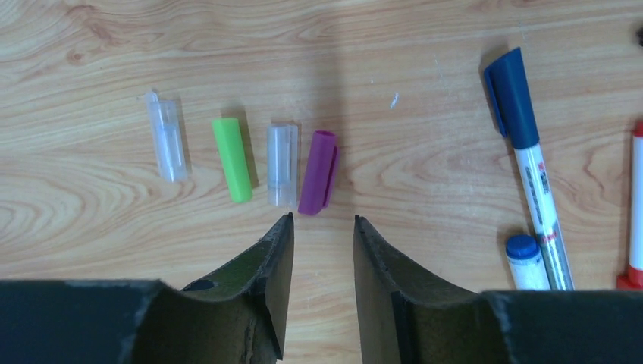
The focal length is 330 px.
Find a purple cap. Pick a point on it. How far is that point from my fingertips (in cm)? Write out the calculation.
Where the fingertips would meet: at (324, 223), depth ≈ 14.9 cm
Purple cap: at (324, 151), depth ≈ 15.2 cm
Ahead = object depth − fingertip depth = 15.2 − 14.9 = 0.3 cm
Right of the fingertips ≈ 0.0 cm
Down from the fingertips ≈ -3.3 cm
Distance = √(ahead² + right² + down²) = √(0.3² + 0.0² + (-3.3)²) = 3.3 cm
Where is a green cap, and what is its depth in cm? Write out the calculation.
Pixel: (226, 129)
Opposite edges: (224, 118), (241, 201)
Apparent size = √((241 − 224)² + (201 − 118)²) = 85 px
Actual size ≈ 4.1 cm
Distance = focal length × actual size / apparent size = 330 × 4.1 / 85 = 15.9 cm
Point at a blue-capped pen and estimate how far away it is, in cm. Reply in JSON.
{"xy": [505, 77], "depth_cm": 13.2}
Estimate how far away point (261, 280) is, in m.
0.079
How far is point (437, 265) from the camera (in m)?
0.178
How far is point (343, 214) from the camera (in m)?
0.173
